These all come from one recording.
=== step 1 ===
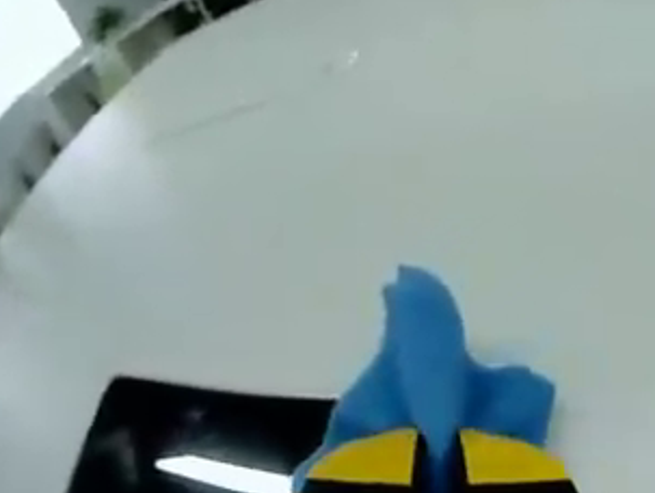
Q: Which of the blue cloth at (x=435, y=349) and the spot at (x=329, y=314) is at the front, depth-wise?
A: Going with the blue cloth at (x=435, y=349).
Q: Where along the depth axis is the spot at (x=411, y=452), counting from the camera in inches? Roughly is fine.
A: The camera is 4 inches from the spot at (x=411, y=452).
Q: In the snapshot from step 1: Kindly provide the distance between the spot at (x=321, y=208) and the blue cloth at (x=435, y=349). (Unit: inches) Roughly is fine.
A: The distance is about 7 inches.
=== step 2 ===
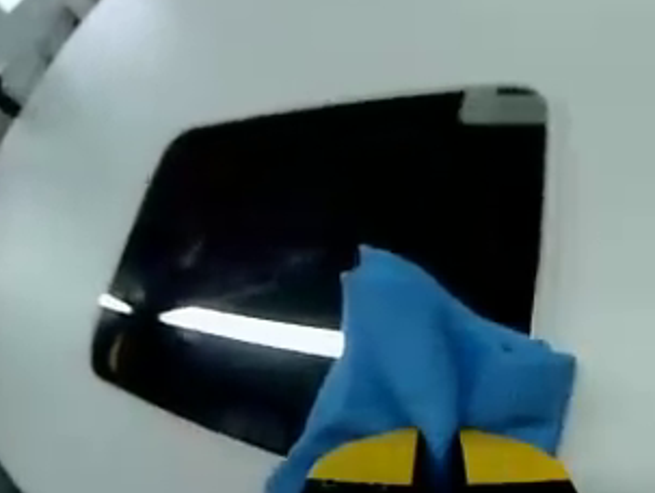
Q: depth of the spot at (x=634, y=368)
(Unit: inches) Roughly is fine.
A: The camera is 4 inches from the spot at (x=634, y=368).
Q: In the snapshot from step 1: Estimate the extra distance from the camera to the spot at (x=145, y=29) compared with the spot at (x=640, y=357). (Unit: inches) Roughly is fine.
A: 135 inches more distance.
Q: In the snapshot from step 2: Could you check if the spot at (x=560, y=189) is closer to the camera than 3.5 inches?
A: No
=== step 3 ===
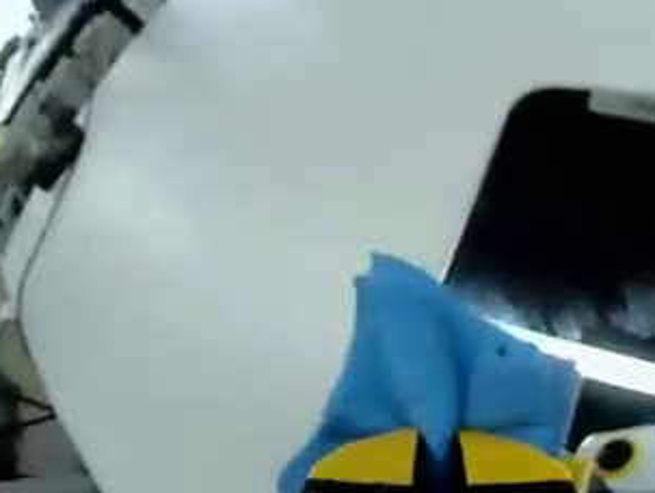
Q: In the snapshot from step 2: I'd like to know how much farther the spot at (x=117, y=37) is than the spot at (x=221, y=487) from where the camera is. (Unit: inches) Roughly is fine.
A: Approximately 14 inches.
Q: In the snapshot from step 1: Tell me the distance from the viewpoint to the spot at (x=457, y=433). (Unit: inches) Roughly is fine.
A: I'd estimate 4 inches.
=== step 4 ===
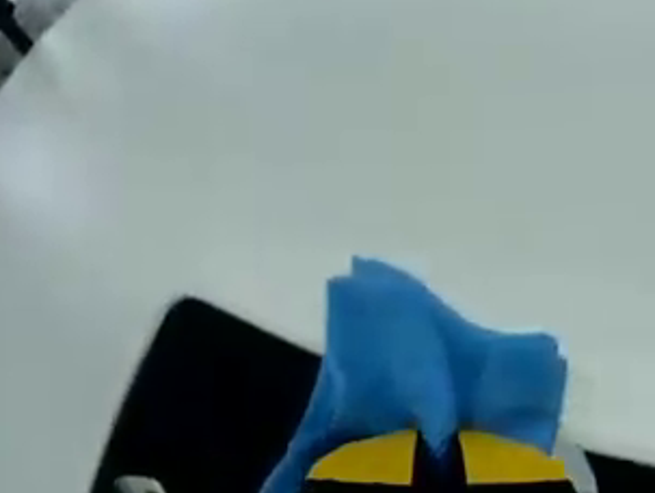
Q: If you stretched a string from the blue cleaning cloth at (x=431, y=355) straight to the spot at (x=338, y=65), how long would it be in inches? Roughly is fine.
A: ~7 inches
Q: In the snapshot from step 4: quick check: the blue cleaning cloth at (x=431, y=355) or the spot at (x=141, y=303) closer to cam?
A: Should be the blue cleaning cloth at (x=431, y=355).
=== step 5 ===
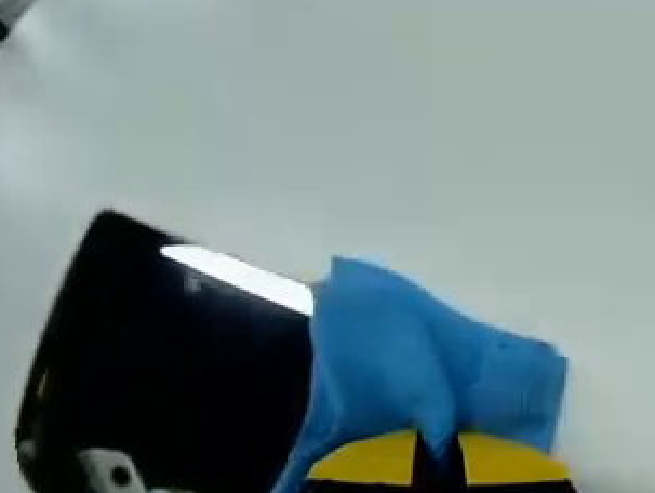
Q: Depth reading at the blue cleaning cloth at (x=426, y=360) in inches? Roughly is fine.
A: 4 inches.
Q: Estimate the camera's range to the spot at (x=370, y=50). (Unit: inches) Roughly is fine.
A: Roughly 8 inches from the viewpoint.
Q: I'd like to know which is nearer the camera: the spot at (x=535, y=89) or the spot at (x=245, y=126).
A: the spot at (x=535, y=89)
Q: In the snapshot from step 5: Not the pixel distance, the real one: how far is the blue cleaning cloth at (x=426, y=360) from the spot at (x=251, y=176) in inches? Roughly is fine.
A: The distance is about 5 inches.
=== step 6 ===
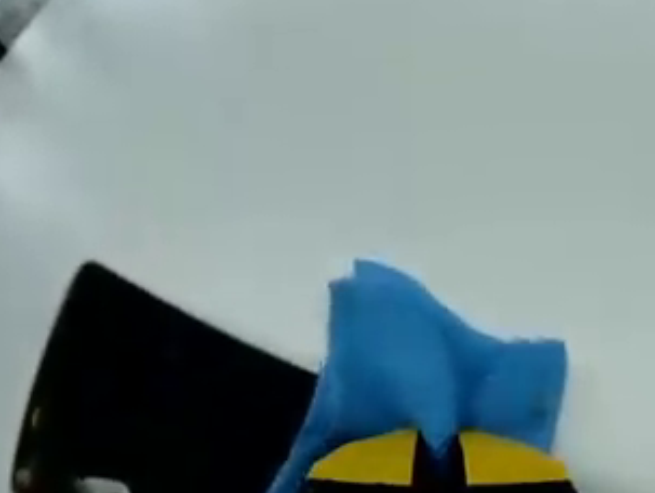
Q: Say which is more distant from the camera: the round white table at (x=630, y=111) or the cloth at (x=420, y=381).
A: The round white table, it's more distant.
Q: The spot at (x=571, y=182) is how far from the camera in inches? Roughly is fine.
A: Its depth is about 6 inches.
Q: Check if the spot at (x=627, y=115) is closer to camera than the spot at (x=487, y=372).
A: No
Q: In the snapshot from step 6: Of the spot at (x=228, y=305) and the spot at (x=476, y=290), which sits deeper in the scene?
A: That's the spot at (x=228, y=305).
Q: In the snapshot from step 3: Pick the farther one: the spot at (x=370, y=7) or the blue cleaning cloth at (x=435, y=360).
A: That would be the spot at (x=370, y=7).
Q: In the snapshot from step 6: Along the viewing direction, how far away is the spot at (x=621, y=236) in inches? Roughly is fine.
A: Around 5 inches.
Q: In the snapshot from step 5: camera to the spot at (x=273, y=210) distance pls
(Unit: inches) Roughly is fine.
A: Somewhere near 8 inches.
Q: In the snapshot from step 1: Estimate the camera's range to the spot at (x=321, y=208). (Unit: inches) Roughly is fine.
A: The spot at (x=321, y=208) sits about 11 inches away.
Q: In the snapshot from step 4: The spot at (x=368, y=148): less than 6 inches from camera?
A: No
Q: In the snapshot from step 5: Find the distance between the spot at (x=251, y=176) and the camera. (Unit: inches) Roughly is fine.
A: That's 8 inches.
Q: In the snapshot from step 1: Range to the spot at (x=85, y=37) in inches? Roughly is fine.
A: I'd estimate 187 inches.
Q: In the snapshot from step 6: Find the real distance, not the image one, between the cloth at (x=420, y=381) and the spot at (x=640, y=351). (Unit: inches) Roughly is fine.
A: roughly 3 inches
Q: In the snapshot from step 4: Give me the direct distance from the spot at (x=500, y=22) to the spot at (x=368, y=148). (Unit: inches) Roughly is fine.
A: About 4 inches apart.
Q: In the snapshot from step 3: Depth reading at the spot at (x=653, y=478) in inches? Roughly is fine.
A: The spot at (x=653, y=478) sits about 3 inches away.
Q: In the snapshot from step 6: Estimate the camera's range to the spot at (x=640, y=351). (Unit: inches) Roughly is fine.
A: 5 inches or so.
